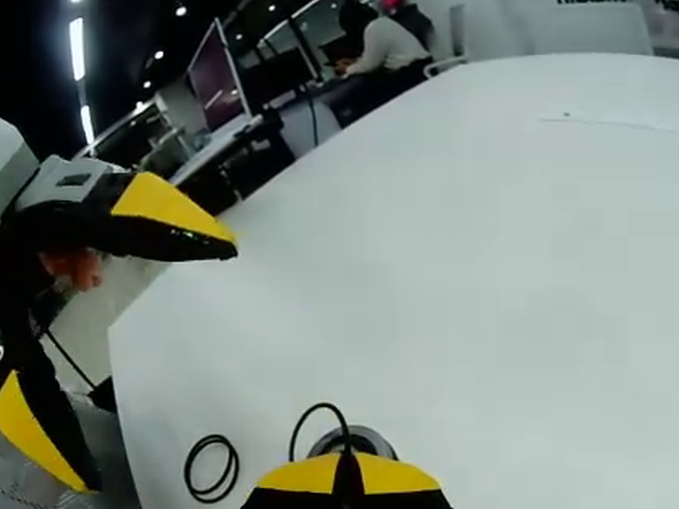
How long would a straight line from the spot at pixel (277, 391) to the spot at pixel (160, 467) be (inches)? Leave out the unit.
4.4
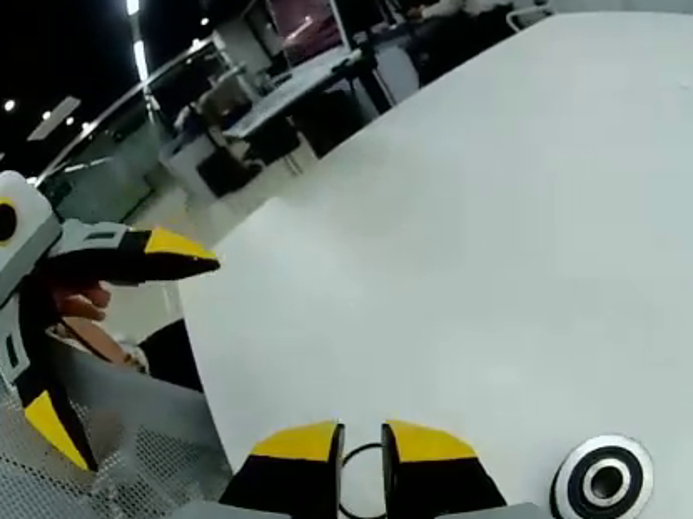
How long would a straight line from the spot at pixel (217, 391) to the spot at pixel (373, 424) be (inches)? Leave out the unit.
5.7
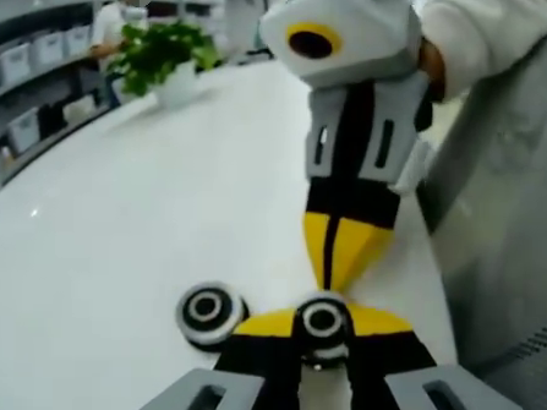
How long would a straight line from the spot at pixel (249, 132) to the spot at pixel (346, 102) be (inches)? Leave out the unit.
11.6
